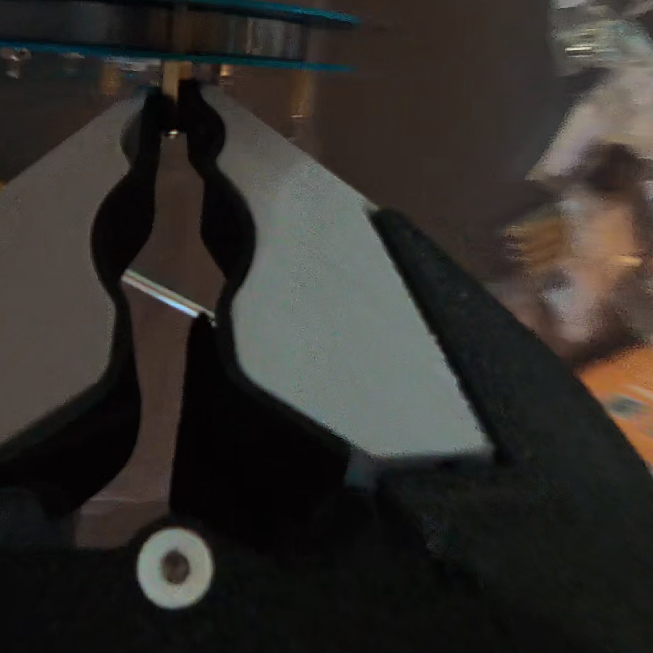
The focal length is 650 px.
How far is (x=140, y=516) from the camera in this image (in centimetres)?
28.7

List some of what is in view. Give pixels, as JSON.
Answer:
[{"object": "brass post", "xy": [170, 88]}]

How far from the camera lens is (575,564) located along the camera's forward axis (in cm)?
6.9

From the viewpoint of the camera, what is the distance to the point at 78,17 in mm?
108

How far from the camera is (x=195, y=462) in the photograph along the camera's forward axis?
0.280m

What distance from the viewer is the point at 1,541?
5.8 centimetres

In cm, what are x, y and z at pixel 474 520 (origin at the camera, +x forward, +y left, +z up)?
(6.9, -1.2, -1.6)

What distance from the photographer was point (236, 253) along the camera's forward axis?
9.9 cm

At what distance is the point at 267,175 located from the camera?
100 mm

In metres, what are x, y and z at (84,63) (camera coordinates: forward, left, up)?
(0.208, 0.087, 0.093)

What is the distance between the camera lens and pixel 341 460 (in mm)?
71
